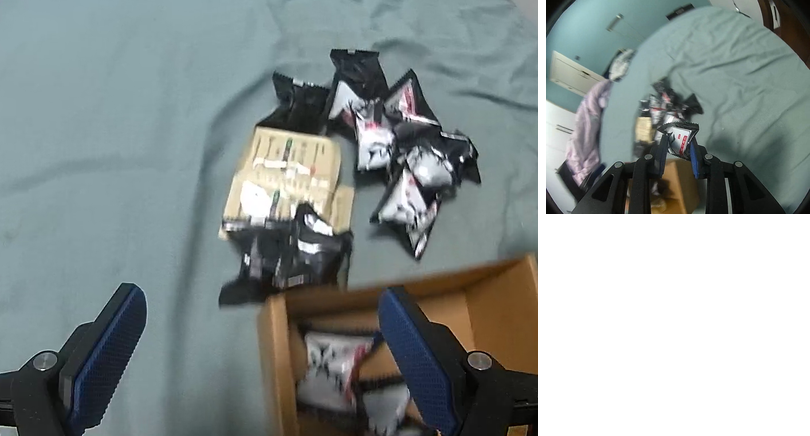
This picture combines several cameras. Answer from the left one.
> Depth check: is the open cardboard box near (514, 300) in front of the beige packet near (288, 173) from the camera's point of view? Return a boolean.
True
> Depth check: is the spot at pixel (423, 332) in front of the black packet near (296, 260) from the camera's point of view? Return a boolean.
True
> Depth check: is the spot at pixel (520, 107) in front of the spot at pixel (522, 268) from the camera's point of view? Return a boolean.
False
